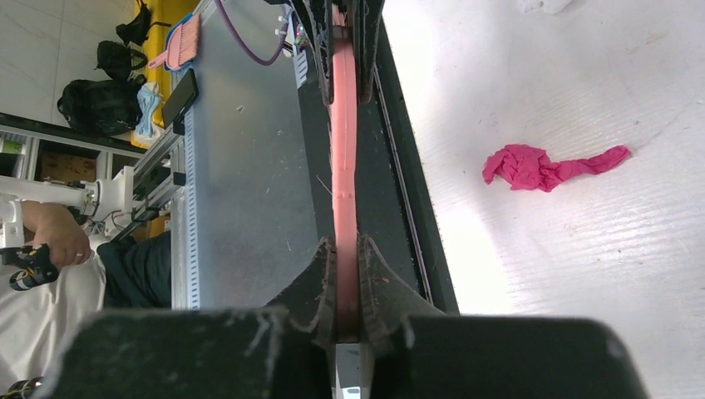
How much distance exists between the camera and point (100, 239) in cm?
98.5

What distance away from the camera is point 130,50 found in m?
2.412

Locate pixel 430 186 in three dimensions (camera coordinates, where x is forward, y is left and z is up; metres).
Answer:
(0.363, -0.078, 0.016)

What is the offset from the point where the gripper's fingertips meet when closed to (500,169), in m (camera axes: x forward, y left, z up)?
(0.158, -0.128, 0.046)

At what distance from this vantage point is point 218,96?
714 millimetres

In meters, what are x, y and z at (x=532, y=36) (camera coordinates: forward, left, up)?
(0.314, -0.158, 0.147)

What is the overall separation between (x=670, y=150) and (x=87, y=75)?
3.049 m

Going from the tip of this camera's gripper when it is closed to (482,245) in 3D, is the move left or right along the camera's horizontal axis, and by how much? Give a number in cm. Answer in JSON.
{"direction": "right", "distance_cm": 11.7}

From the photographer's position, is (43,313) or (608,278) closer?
(608,278)

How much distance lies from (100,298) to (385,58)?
93.4 cm

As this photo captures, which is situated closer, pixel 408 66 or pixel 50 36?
pixel 408 66

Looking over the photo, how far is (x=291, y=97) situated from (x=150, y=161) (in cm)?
53.7

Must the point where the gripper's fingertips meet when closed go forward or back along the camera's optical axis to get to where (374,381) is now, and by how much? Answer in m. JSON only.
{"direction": "back", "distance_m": 0.092}

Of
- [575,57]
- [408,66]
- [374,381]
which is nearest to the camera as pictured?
[374,381]

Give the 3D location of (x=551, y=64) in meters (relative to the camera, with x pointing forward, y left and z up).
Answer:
(0.300, -0.168, 0.117)

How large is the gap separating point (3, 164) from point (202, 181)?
2462 mm

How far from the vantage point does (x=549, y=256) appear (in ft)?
0.925

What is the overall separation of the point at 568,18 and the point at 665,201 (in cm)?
16.5

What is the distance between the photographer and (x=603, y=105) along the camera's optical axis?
271 millimetres

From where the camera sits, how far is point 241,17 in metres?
0.690

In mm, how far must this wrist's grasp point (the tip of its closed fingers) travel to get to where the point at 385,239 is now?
249

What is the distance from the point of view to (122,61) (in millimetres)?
2354

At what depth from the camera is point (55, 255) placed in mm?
743

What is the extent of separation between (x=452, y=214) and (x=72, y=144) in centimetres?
275.0

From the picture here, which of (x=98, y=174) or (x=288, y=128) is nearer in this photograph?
(x=288, y=128)

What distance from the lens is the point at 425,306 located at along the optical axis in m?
0.083

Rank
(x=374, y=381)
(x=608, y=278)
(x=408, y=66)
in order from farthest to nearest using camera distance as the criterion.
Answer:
(x=408, y=66), (x=608, y=278), (x=374, y=381)
